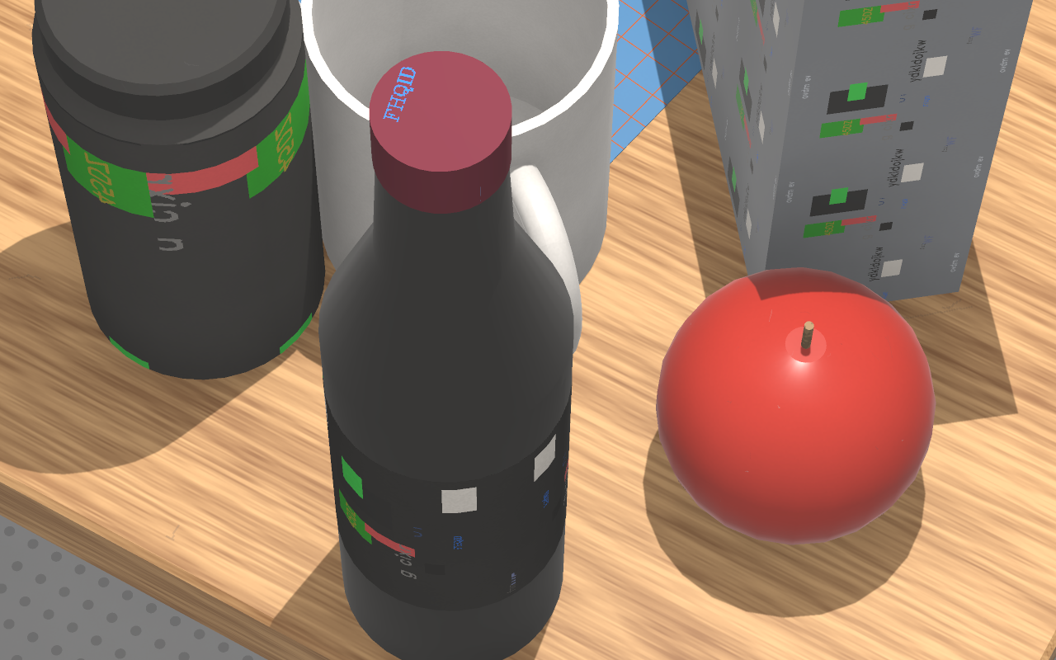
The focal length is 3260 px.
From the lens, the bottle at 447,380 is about 739 mm away.
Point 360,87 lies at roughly 930 mm from the camera.
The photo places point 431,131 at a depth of 681 mm.
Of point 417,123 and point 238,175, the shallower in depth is point 417,123.
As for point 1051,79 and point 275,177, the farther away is point 1051,79.
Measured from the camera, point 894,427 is 845 mm away.
